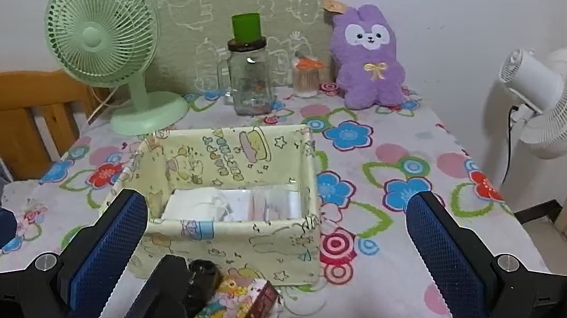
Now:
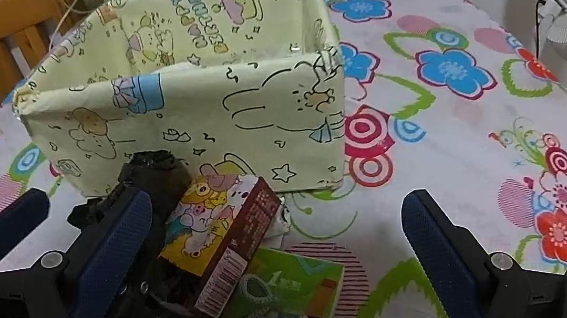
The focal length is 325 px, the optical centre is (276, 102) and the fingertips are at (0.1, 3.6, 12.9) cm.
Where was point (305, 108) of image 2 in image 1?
[296, 245]
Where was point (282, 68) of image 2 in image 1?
[284, 226]
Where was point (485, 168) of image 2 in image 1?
[418, 276]
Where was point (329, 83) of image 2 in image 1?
[310, 233]
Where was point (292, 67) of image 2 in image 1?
[290, 226]
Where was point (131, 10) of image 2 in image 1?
[172, 142]
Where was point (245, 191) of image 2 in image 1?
[258, 288]
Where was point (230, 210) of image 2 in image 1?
[250, 298]
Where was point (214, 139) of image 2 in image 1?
[240, 256]
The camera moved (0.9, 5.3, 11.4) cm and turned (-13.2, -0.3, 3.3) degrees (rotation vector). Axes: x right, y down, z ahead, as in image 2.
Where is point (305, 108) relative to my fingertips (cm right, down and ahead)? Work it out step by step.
In image 1: (296, 245)
Lens distortion: too large to triangulate
Estimated depth ≈ 15.3 cm
Right of the camera = (x − centre x) × depth / focal length = (305 − 276) × 15.3 / 325 = 1.4 cm
Down from the camera = (y − centre y) × depth / focal length = (108 − 102) × 15.3 / 325 = 0.3 cm
From the fingertips = (right, down, depth) − fingertips = (1.4, 0.3, 15.3) − (0.1, 3.6, 12.9) = (1.3, -3.3, 2.4) cm
Between the fingers? no
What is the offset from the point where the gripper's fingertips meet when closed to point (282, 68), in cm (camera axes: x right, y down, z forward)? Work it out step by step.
In image 1: (284, 226)
Lens distortion: too large to triangulate
Estimated depth ≈ 13.9 cm
Right of the camera = (x − centre x) × depth / focal length = (282 − 276) × 13.9 / 325 = 0.3 cm
Down from the camera = (y − centre y) × depth / focal length = (68 − 102) × 13.9 / 325 = -1.5 cm
From the fingertips = (right, down, depth) − fingertips = (0.3, -1.5, 13.9) − (0.1, 3.6, 12.9) = (0.2, -5.1, 1.0) cm
Between the fingers? no
